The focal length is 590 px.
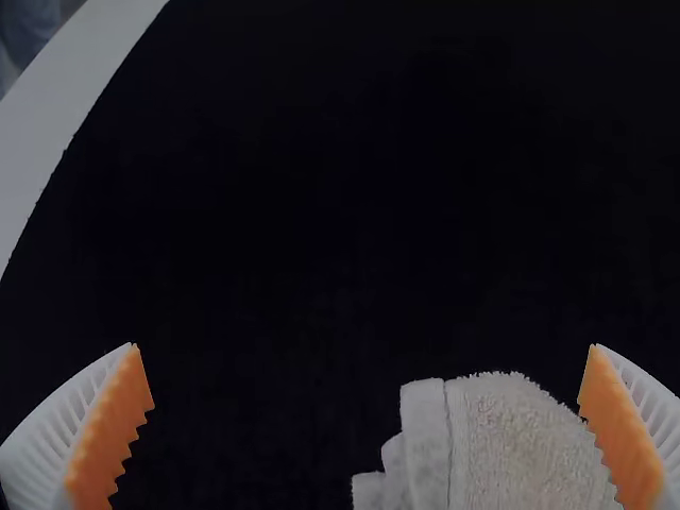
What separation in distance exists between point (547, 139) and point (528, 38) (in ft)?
0.502

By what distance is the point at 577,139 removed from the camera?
36.5 cm

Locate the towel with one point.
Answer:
[521, 446]

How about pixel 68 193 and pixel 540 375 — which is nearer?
pixel 540 375

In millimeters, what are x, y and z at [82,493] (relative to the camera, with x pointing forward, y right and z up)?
(81, -49, -39)

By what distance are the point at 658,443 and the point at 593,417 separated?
29mm

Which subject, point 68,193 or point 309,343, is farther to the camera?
point 68,193

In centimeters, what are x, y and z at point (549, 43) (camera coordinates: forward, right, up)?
(45.7, 15.7, 19.5)

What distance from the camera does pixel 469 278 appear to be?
0.973ft

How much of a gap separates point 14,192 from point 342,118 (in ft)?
0.938

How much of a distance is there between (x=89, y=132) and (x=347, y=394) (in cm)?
33.5

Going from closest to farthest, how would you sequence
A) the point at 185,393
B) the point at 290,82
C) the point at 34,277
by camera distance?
the point at 185,393
the point at 34,277
the point at 290,82

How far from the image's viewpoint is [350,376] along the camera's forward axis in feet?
0.871

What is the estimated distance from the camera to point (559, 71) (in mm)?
425

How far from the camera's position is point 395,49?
461mm

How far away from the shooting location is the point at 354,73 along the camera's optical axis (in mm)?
439

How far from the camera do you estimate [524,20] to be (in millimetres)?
489

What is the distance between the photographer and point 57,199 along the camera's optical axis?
37.8 centimetres
